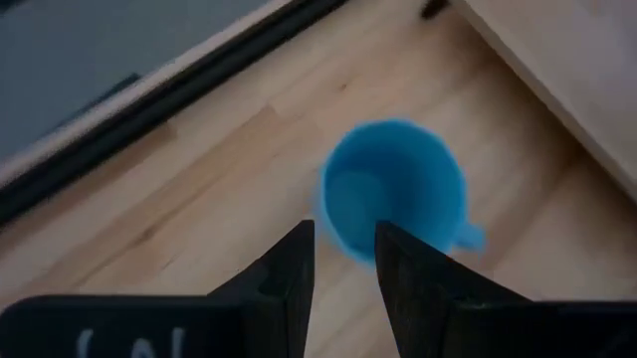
Ignoring sideways offset, the light blue mug is ahead of the fingertips along the approach axis by six inches.
Compared with the jaws, the wooden board at [564, 40] is off to the right.
Compared with the fingertips, the light blue mug sits off to the side by two inches right.
Aligning the fingers with the wooden board at [564, 40], as seen in the wrist camera, takes a vertical move of three inches up.
